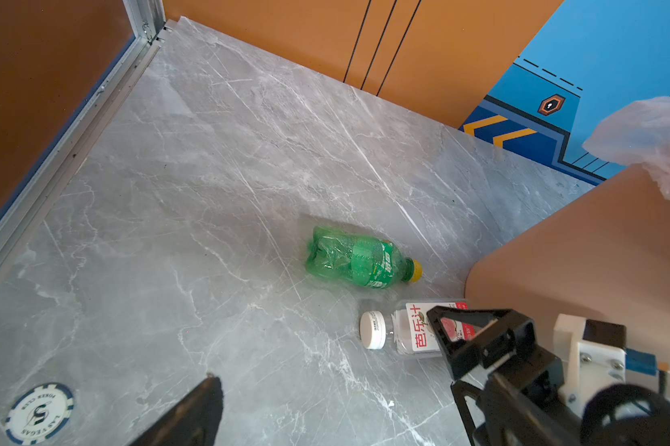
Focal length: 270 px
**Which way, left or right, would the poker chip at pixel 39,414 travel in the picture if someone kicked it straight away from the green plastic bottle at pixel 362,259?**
left

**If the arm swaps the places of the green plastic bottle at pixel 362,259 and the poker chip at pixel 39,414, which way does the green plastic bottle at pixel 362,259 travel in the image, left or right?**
left

